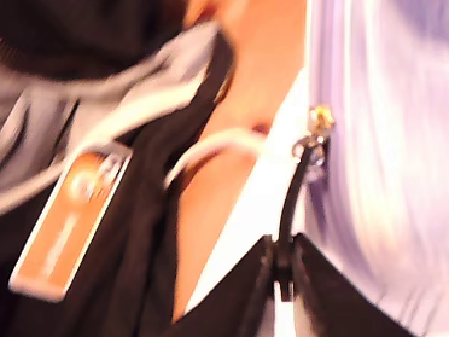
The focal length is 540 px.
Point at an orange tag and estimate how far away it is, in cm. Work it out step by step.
Position in the image: (69, 221)
Edge pixels: (33, 296), (106, 143)
Size in the image = √((106 − 33)² + (296 − 143)²) = 170 px
Actual size ≈ 10.3 cm
Depth = focal length × actual size ÷ size in the image = 540 × 10.3 ÷ 170 = 32.7 cm
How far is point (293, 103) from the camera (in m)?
0.33
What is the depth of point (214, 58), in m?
0.35
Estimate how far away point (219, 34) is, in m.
0.36
